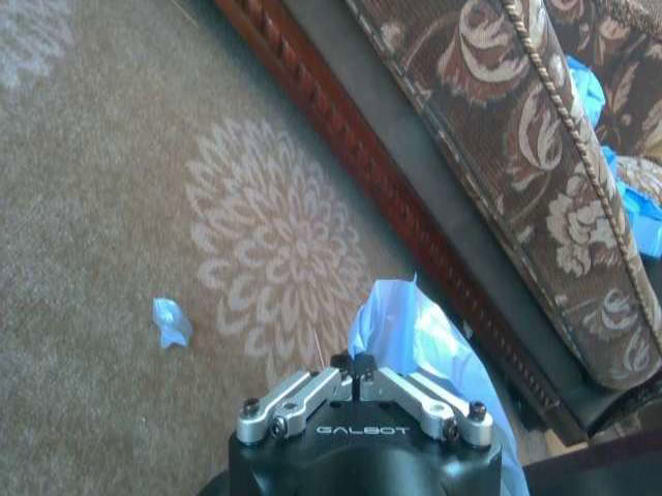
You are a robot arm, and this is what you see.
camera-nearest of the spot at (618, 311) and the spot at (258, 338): spot at (258, 338)
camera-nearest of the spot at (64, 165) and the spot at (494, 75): spot at (64, 165)
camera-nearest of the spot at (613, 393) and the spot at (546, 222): spot at (546, 222)
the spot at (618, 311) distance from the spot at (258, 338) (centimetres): 82
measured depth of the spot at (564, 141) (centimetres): 58
